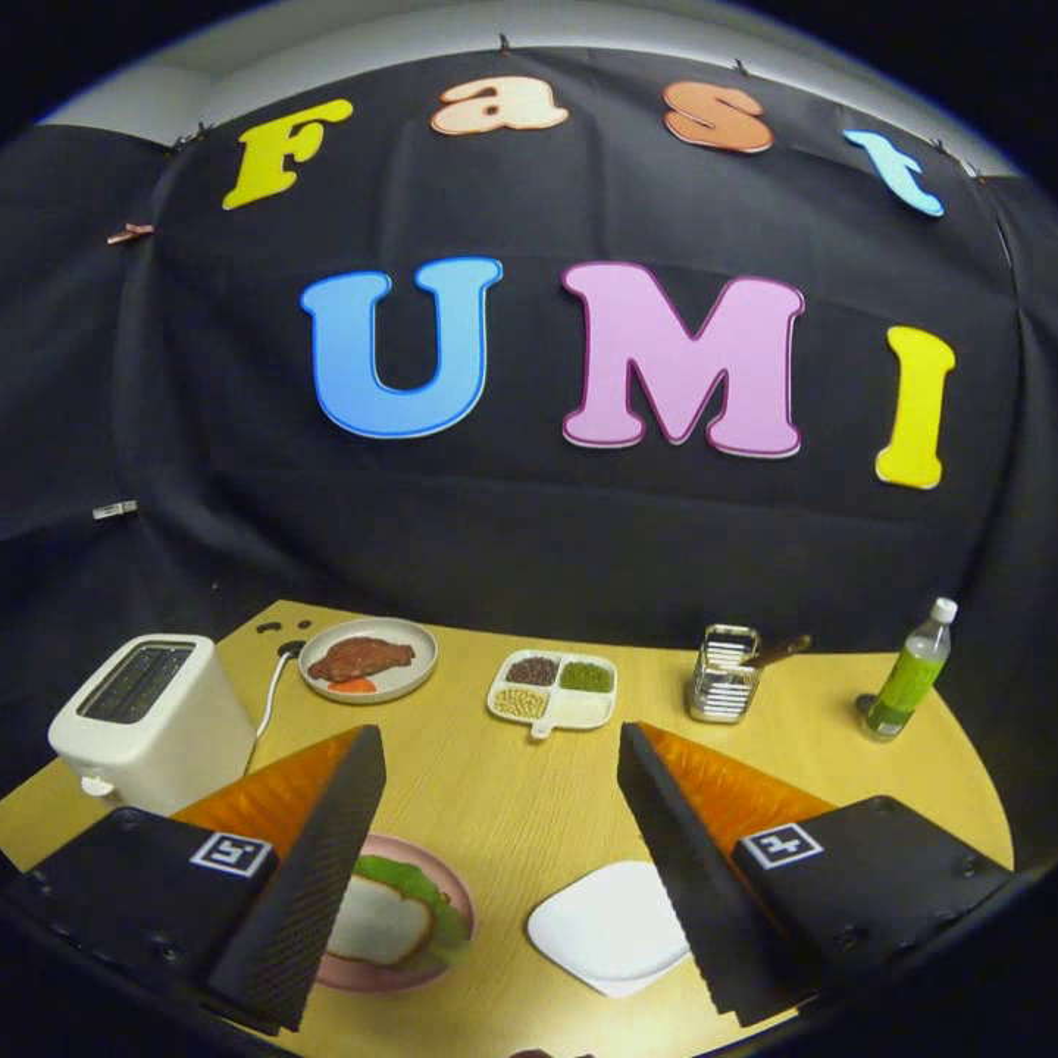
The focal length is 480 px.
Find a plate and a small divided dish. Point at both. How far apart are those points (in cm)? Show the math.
Plate: at (397, 681), depth ≈ 61.7 cm
Small divided dish: at (528, 700), depth ≈ 56.4 cm
Difference in the image plane ≈ 17.4 cm
Depth difference = 61.7 − 56.4 = 5.3 cm
Straight-line distance = √(difference in the image plane² + depth difference²) = √(17.4² + 5.3²) = 18.2 cm
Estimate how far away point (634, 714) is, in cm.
54.5
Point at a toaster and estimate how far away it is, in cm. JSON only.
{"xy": [149, 732], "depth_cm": 27.8}
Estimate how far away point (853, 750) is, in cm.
41.2
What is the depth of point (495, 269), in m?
0.58
